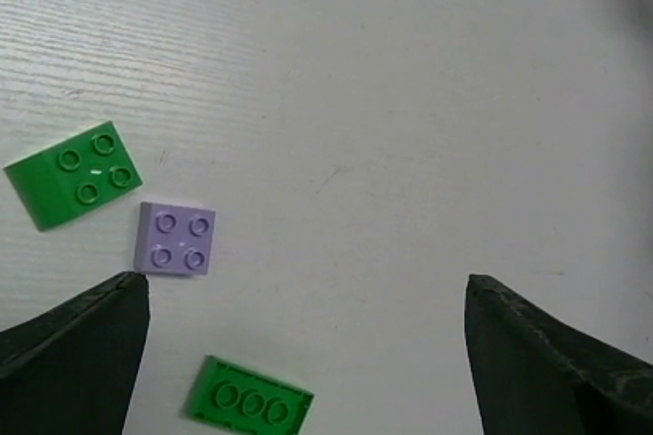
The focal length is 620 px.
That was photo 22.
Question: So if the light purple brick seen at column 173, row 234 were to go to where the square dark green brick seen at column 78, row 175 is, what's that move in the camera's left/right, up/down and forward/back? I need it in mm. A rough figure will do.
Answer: left by 36 mm / up by 26 mm / back by 22 mm

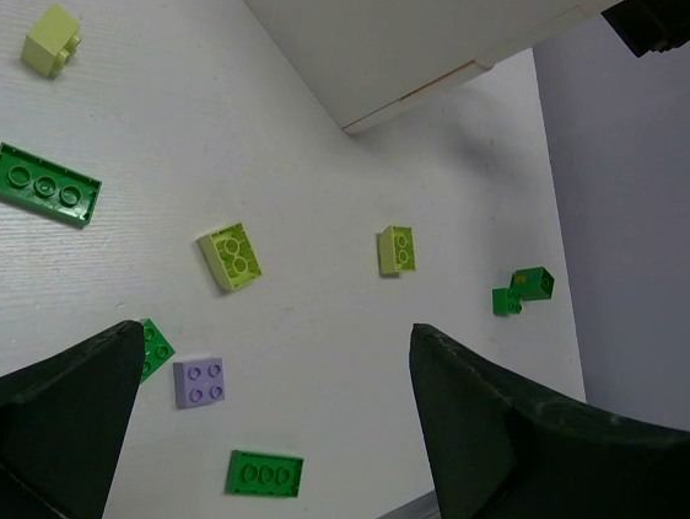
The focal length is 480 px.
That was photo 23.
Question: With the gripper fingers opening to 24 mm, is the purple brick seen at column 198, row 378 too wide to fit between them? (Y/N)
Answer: Y

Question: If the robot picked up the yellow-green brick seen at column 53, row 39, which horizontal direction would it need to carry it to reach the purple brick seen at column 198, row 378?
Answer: right

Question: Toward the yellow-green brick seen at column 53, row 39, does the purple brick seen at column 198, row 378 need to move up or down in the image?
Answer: up

